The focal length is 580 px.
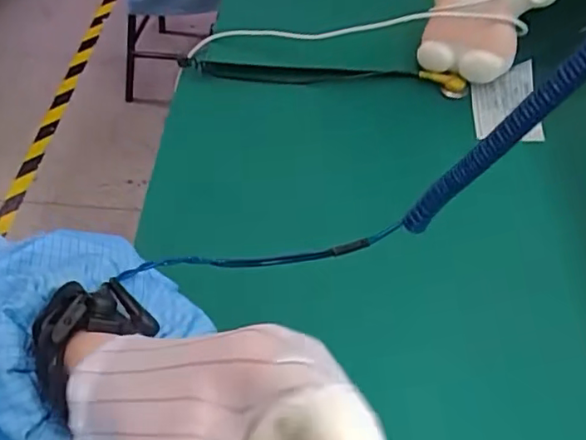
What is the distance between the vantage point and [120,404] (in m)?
0.182

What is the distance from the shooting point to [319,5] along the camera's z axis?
124.5 cm

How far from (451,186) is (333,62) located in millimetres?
297

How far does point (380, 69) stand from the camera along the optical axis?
1.724 feet

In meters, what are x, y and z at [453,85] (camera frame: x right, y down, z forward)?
(0.133, -0.115, 0.518)

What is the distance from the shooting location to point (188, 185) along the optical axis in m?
0.609

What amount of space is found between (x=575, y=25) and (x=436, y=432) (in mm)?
344

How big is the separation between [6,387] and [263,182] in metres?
0.412

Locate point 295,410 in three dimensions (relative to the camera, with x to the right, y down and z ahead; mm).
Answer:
(0, 51, 155)

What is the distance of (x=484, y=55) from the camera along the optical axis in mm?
505

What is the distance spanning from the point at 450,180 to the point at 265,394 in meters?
0.137

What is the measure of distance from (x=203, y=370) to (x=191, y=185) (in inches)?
17.83

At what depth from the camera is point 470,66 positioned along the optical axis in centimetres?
50.8

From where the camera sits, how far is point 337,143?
22.70 inches

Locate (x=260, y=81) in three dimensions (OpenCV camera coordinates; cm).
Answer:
(-3.4, -13.0, 54.7)

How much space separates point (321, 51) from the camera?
521mm

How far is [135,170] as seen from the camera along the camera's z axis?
5.125ft
